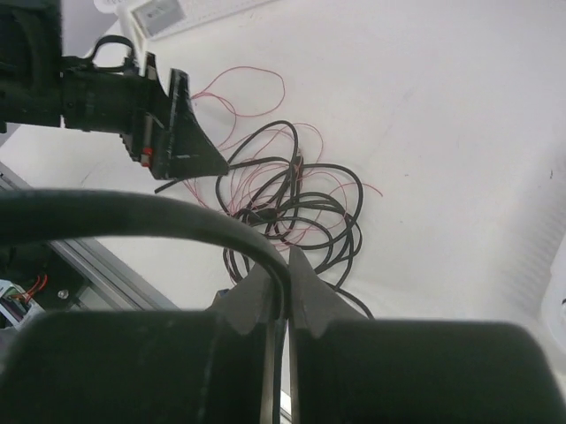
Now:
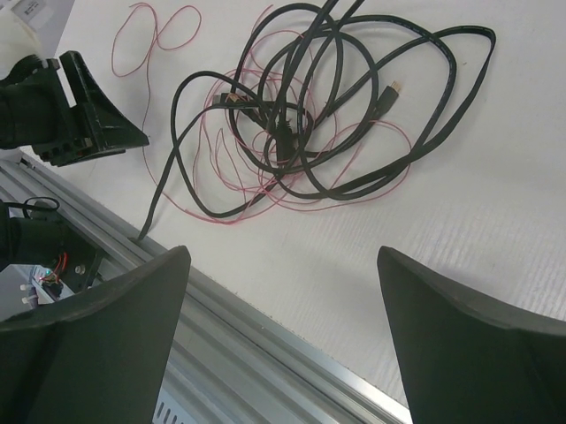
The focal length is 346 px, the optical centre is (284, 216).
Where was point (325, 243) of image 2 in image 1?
hidden
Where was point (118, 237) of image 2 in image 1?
[107, 270]
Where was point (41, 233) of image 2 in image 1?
[30, 253]
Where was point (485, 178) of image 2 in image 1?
[401, 294]
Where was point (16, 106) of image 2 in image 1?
moved
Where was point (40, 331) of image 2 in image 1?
on the gripper
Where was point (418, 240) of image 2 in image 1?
hidden
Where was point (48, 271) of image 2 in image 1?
[11, 286]
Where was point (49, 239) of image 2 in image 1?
[35, 260]
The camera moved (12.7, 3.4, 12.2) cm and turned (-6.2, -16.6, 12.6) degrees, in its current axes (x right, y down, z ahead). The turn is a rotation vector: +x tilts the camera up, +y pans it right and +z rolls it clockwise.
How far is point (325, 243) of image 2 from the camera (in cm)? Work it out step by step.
In image 1: hidden, so can't triangulate
Depth ≈ 30.0 cm
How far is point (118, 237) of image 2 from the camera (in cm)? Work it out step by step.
In image 1: (107, 270)
Lens distortion: small
Without the rotation = (107, 270) rotated by (6.2, 16.6, -12.6) degrees = (231, 252)
Parallax in x = 231 - 118 = 113 px
Pixels from centre = 231 - 284 = -53 px
Depth = (focal length × move right - pixels from centre × move ahead) / parallax = (346 × 12.7 - (-53) × 12.2) / 113 = (4394.2 - (-646.6)) / 113 = 5040.8 / 113 = 44.6 cm
